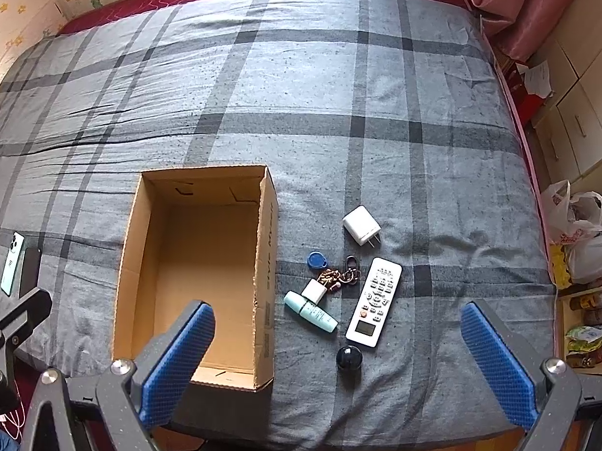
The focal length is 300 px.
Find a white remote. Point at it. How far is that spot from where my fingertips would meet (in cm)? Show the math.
Where the fingertips would meet: pixel (342, 298), depth: about 12.9 cm
White remote: pixel (382, 281), depth: about 44.9 cm
Ahead = object depth - fingertip depth = 44.9 - 12.9 = 32.0 cm
Right of the fingertips: about 6.3 cm
Down from the fingertips: about 6.4 cm
Straight-line distance = sqrt(ahead^2 + right^2 + down^2) = sqrt(32.0^2 + 6.3^2 + 6.4^2) = 33.2 cm
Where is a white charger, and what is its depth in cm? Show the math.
Pixel: (357, 221)
Edges: (351, 212), (372, 239)
Span in the image = sqrt((372 - 351)^2 + (239 - 212)^2) = 34 px
True span: about 5.5 cm
Depth = focal length * true span / span in the image = 300 * 5.5 / 34 = 48.5 cm
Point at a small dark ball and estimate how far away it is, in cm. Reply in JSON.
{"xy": [349, 356], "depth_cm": 38.5}
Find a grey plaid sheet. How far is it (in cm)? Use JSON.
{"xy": [368, 98], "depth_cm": 60.0}
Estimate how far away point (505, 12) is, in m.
0.867
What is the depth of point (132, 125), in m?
0.574
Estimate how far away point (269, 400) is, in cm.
38.0
